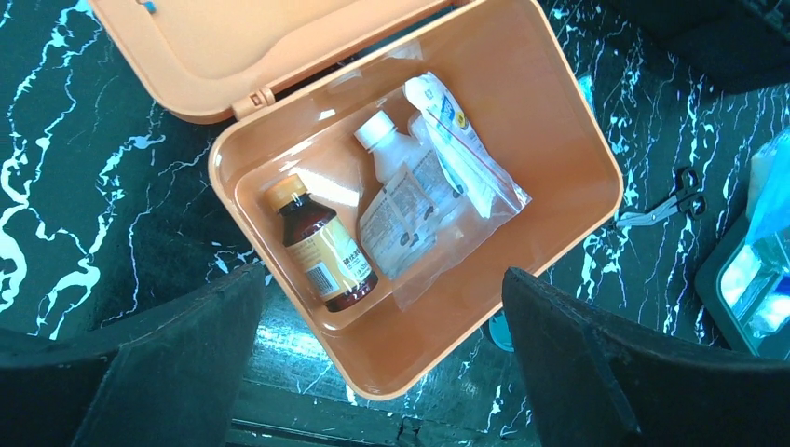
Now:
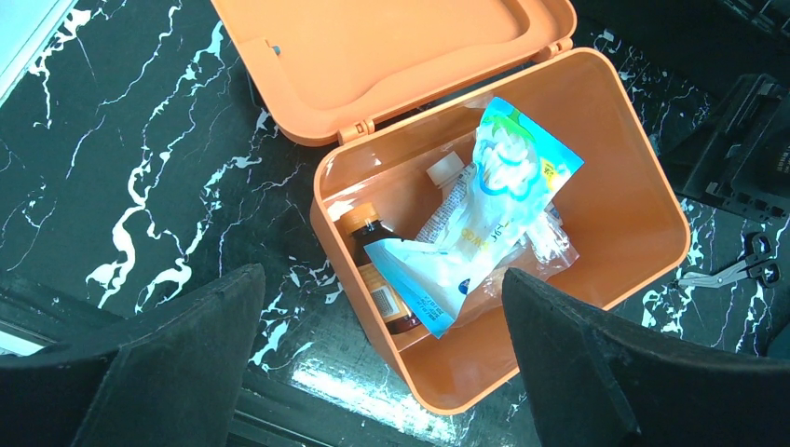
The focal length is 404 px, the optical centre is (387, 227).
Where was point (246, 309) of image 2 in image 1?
on the gripper
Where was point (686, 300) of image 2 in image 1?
[623, 240]
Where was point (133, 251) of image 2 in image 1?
[23, 258]
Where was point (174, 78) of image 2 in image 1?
[38, 46]
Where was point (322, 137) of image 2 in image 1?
[214, 113]
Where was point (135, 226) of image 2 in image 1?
[20, 229]
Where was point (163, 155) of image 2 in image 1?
[41, 142]
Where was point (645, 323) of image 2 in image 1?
[586, 267]
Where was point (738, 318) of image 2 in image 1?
[669, 251]
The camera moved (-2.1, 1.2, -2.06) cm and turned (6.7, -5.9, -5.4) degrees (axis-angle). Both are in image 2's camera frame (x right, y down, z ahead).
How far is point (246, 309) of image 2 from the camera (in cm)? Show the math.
In image 1: it moves with the camera, so can't triangulate
Depth by eye: about 13.1 cm
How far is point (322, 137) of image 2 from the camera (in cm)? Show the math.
In image 1: (214, 113)
Lens distortion: small
Corrected for the turn = (214, 113) rotated by (-6.7, 5.9, 5.4) degrees = (274, 153)
Parallax in x = 274 - 322 = -48 px
Pixels from centre = 274 - 387 = -113 px
Depth = (focal length * move right - pixels from centre * move ahead) / parallax = (404 * (-2.1) - (-113) * (-2.06)) / (-48) = (-848.4 - 232.78) / (-48) = -1081.18 / (-48) = 22.5 cm
